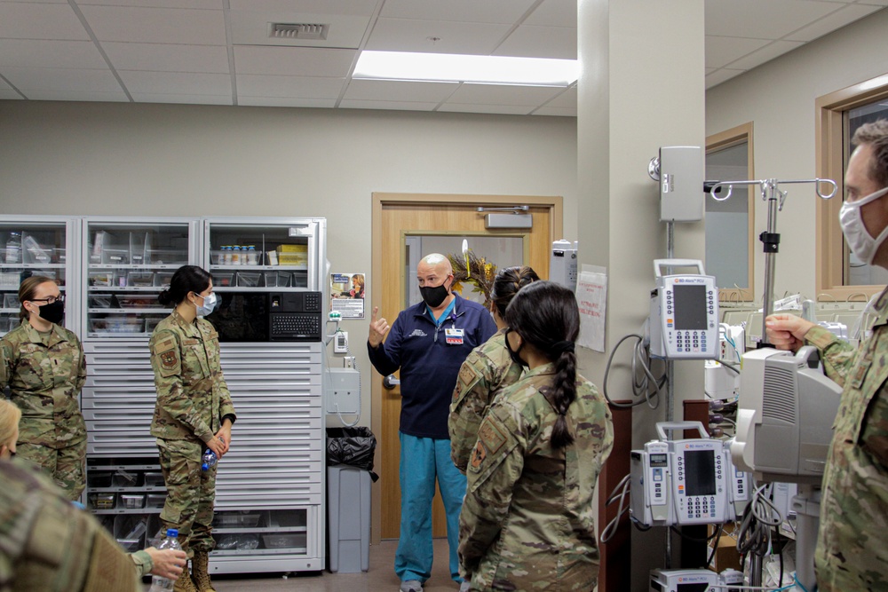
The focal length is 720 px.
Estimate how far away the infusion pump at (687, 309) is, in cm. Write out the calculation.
Edges: (683, 259), (683, 359)
Actual size ~ 35.6 cm
Size in pixels = 359 - 259 = 100 px
Depth = focal length * actual size / size in pixels = 720 * 35.6 / 100 = 256.3 cm
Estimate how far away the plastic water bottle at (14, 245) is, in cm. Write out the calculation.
Edges: (13, 231), (13, 263)
Actual size ~ 19.1 cm
Size in pixels = 263 - 231 = 32 px
Depth = focal length * actual size / size in pixels = 720 * 19.1 / 32 = 429.8 cm
